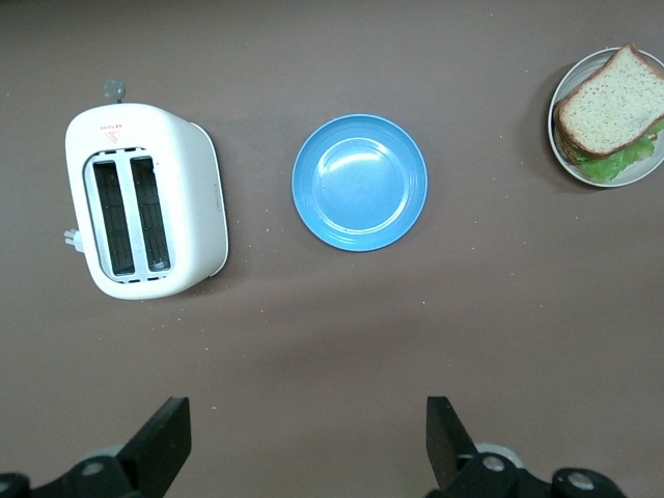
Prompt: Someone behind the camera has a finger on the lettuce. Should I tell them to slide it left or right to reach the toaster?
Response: left

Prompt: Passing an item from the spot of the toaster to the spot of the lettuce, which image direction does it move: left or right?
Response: right

